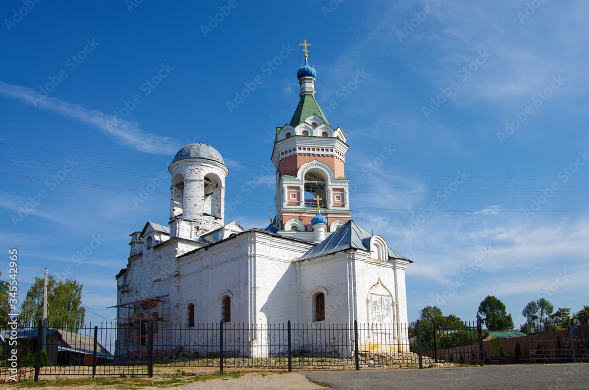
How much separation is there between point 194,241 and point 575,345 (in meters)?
16.3

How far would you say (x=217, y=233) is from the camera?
2212cm

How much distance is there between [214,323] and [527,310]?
51878 millimetres

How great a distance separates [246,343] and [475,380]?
961 cm

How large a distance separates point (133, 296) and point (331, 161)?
40.9ft

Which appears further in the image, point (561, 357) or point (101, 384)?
point (561, 357)

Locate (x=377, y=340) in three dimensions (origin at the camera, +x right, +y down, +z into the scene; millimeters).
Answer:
(2985, 5200, 16734)

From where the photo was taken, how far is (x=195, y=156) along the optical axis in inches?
942

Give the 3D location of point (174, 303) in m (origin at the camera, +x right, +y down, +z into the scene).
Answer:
(-5.41, 4.88, 21.11)

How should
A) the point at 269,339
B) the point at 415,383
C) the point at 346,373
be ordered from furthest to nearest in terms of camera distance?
the point at 269,339
the point at 346,373
the point at 415,383

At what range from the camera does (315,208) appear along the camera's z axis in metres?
24.3

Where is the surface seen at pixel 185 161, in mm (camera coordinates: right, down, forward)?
(-5579, -1699, 23859)

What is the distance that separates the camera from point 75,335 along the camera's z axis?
25562 mm

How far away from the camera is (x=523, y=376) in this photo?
10.3 metres

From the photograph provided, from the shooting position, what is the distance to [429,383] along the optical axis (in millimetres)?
9359

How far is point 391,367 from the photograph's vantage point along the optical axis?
45.0 feet

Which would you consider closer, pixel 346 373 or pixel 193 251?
pixel 346 373

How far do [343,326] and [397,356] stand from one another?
2119 mm

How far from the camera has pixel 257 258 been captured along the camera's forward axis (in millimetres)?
17875

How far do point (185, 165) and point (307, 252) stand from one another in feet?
27.4

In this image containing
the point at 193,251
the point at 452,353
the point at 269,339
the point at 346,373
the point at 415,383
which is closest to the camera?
the point at 415,383

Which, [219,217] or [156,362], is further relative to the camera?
[219,217]

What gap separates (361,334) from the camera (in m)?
16.8
